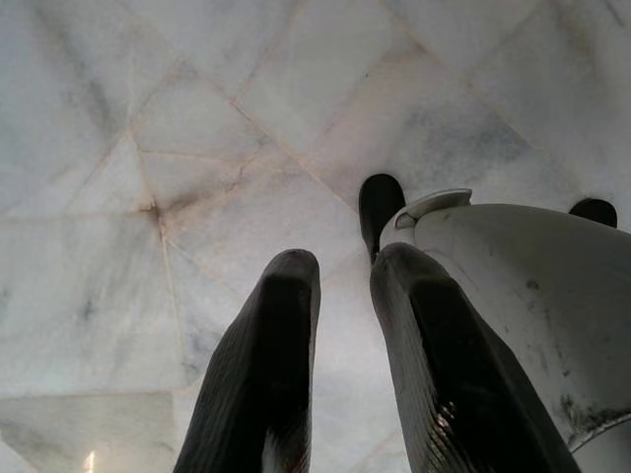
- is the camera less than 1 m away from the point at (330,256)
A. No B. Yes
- B. Yes
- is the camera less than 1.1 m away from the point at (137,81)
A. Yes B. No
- A. Yes
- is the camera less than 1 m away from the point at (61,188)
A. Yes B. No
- A. Yes
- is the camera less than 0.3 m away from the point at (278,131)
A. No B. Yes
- A. No
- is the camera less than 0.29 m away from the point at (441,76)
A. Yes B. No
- B. No
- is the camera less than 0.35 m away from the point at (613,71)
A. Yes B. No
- B. No
